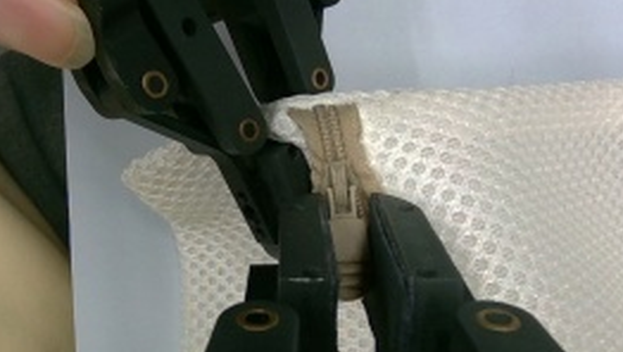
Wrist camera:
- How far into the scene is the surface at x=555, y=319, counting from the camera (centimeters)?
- I'd say 14.3 centimeters.
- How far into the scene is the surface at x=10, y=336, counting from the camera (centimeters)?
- I'd say 20.3 centimeters.
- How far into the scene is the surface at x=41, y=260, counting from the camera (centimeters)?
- I'd say 22.1 centimeters.
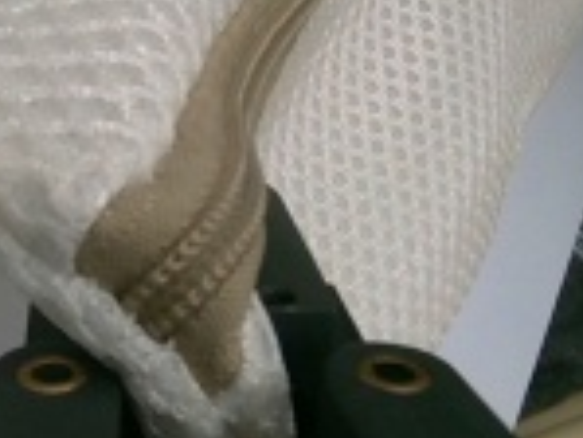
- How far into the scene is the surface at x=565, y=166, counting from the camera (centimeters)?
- I'd say 23.1 centimeters.
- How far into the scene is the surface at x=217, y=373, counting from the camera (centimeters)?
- I'd say 7.5 centimeters.
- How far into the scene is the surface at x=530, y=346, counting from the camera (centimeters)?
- I'd say 19.1 centimeters.
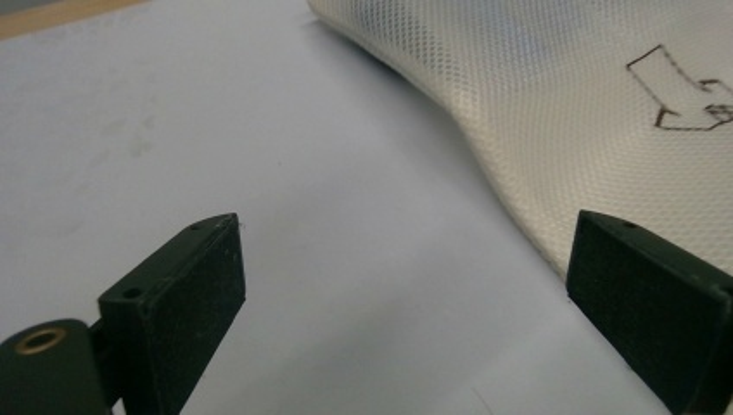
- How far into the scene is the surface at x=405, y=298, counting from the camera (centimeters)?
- I'd say 15.7 centimeters.
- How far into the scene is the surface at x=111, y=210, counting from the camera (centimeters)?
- I'd say 19.1 centimeters.
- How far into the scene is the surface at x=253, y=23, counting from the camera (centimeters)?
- I'd say 29.3 centimeters.
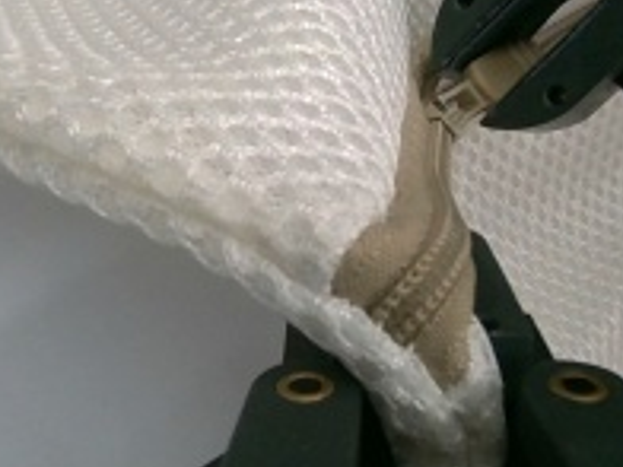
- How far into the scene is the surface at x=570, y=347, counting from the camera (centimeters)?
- I'd say 14.0 centimeters.
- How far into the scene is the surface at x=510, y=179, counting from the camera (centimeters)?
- I'd say 15.7 centimeters.
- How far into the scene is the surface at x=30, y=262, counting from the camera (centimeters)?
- I'd say 11.7 centimeters.
